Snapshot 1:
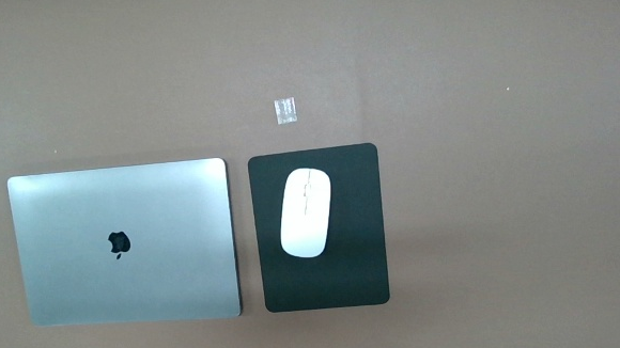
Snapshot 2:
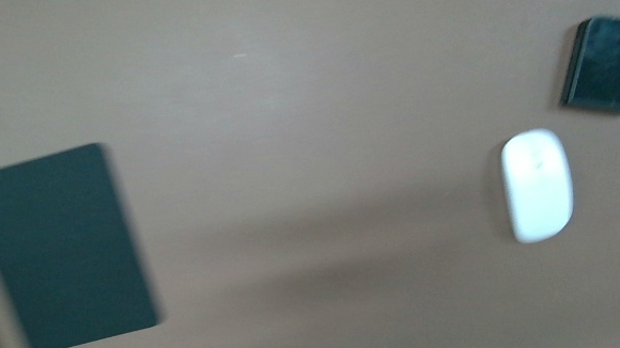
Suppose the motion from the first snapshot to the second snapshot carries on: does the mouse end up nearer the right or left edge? right
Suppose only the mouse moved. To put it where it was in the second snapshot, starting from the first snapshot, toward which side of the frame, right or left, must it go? right
